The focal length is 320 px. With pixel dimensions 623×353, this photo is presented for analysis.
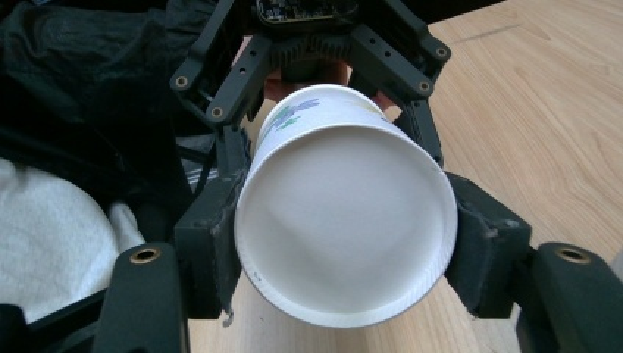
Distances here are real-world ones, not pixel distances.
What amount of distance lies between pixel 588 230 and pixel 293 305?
9.08 inches

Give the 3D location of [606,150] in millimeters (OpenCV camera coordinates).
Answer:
(230, -20, 247)

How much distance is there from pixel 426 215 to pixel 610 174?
24.8 cm

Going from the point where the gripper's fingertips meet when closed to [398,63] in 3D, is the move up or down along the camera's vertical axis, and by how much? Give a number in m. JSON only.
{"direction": "up", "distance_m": 0.060}

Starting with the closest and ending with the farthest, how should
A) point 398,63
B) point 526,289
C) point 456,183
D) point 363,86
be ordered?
point 526,289 < point 456,183 < point 398,63 < point 363,86

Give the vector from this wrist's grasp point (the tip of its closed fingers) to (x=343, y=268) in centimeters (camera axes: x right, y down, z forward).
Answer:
(-0.1, 1.6, -3.4)

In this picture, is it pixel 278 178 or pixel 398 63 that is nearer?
pixel 278 178

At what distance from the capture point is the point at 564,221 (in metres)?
0.219

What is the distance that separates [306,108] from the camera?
3.56 inches

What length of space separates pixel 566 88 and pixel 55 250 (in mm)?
484

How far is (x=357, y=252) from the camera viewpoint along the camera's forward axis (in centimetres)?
7.8

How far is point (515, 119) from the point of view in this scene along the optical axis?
294 millimetres

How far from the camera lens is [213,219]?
0.230ft

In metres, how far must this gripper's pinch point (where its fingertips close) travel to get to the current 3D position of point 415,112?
0.066

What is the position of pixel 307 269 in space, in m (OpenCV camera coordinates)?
(-0.001, 0.023, 0.079)

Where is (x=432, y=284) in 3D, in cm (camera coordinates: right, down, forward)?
(2.9, 2.6, 7.7)

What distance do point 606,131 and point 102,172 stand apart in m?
0.474

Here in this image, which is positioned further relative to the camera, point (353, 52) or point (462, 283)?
point (353, 52)

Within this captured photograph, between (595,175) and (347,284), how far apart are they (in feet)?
0.844

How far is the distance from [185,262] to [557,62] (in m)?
0.411

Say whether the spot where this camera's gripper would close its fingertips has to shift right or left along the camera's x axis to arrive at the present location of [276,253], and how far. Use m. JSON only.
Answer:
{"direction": "left", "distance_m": 0.017}

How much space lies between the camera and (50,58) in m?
0.263

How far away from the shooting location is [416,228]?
77 millimetres

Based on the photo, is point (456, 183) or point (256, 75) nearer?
point (456, 183)

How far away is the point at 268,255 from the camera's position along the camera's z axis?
7.8 centimetres

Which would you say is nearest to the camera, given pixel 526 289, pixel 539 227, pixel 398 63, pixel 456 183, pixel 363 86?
pixel 526 289

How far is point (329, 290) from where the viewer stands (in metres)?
0.079
